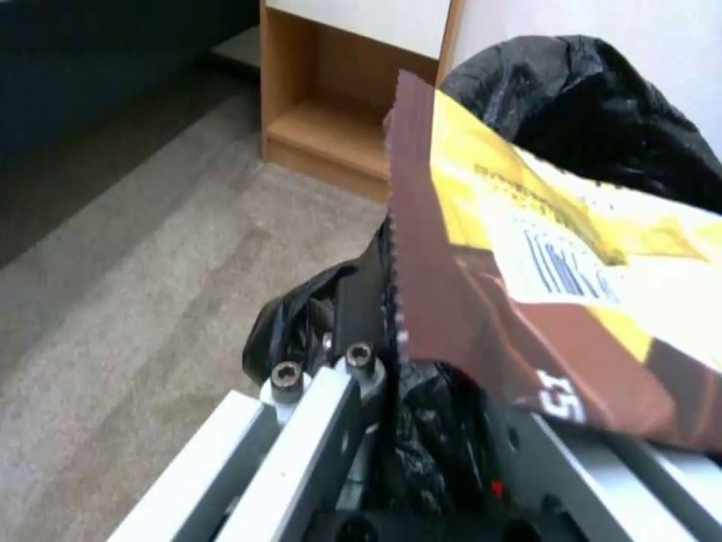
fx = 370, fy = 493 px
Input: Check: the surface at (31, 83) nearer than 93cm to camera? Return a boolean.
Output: true
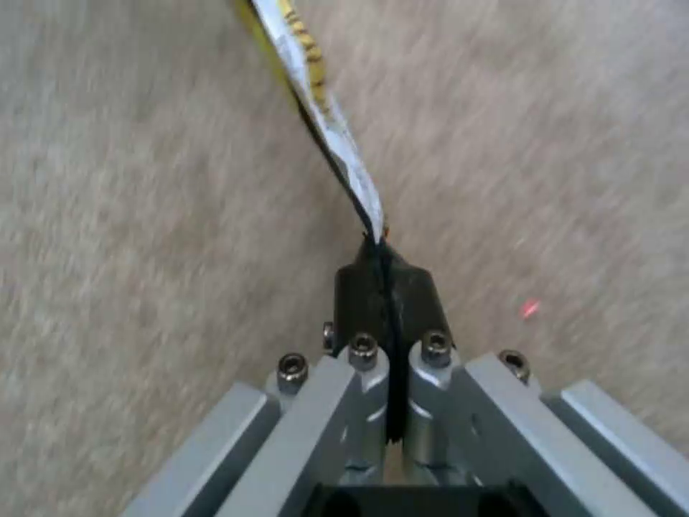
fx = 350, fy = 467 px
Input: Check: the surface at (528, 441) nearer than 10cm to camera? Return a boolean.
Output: true
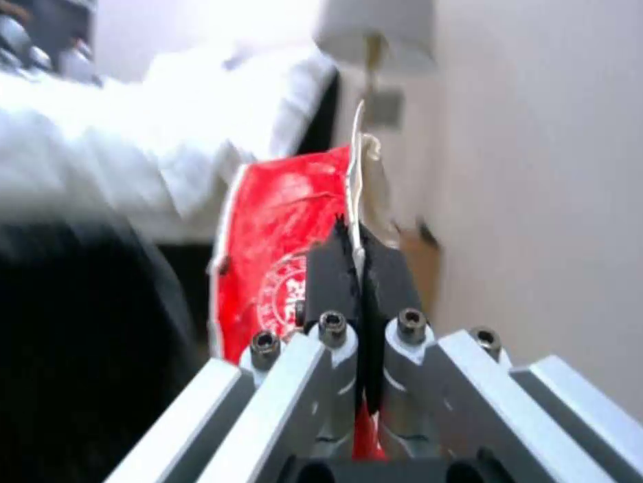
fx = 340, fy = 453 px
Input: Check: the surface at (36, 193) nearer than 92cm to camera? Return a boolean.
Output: true
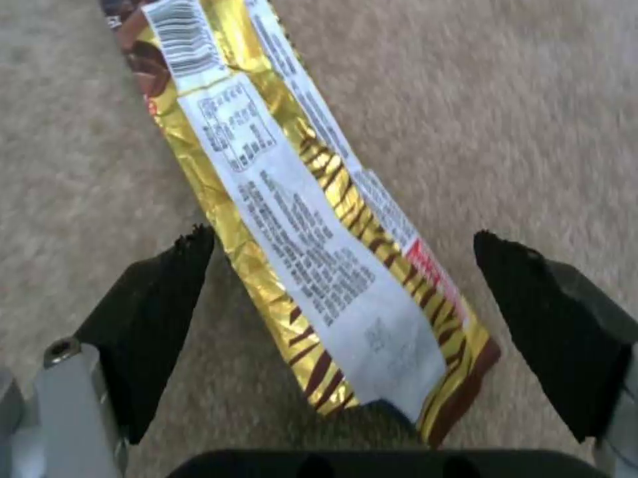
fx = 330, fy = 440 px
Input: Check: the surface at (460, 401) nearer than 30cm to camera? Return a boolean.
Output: true
